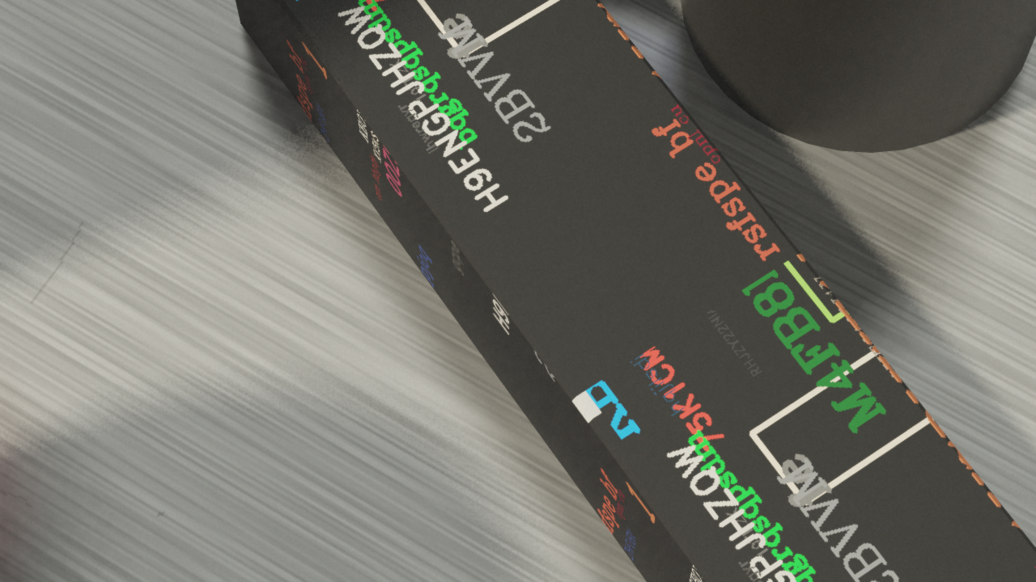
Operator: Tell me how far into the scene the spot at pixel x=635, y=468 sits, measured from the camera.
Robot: It's about 372 millimeters away.
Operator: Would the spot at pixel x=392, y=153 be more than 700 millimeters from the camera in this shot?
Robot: no
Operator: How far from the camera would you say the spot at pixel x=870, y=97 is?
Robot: Somewhere near 415 millimeters.
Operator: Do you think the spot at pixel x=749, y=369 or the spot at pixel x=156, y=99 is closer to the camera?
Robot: It's the spot at pixel x=749, y=369.
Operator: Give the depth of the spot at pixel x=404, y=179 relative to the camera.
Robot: 395 millimeters.
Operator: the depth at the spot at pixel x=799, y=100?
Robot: It's roughly 422 millimeters from the lens.
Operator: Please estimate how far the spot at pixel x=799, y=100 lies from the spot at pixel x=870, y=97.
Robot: Best guess: 14 millimeters.
